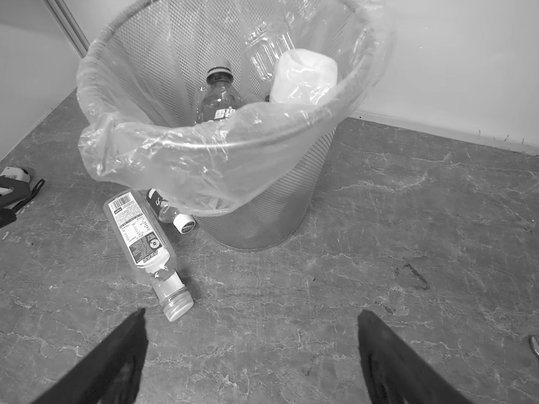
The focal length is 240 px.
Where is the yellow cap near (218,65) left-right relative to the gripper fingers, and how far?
4.2 centimetres to the left
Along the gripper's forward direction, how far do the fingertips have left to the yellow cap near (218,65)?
About 25.2 centimetres
